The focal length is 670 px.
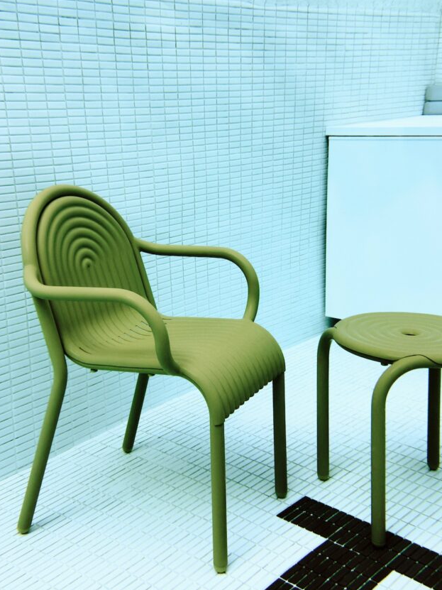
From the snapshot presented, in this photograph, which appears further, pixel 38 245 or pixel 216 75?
pixel 216 75

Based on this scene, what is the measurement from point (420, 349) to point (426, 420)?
80cm

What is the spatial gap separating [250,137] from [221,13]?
473 millimetres

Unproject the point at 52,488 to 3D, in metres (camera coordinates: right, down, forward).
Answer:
(-0.49, 0.56, 2.00)

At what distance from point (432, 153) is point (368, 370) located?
91 centimetres

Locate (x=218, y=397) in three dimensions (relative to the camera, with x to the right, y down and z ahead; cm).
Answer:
(-1, 23, 154)

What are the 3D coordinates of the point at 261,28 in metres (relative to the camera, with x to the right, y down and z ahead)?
(0.16, -1.03, 2.54)

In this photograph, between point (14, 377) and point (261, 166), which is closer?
point (14, 377)

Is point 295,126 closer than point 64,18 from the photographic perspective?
No

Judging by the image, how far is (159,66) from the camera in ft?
7.32

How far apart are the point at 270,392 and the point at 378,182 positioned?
975 mm

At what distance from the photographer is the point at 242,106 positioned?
8.36 ft

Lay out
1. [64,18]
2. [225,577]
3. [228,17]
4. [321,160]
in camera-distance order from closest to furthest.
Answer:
[225,577] → [64,18] → [228,17] → [321,160]

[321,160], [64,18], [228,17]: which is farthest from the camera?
[321,160]

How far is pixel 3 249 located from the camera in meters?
1.94

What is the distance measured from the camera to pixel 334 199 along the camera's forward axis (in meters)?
2.95

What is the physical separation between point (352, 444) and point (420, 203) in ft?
3.44

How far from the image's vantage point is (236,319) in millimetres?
1889

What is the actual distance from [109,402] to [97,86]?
1044mm

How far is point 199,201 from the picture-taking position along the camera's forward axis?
2.48 metres

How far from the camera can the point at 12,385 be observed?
2039 mm

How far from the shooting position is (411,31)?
316 cm

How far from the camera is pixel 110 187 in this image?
219cm
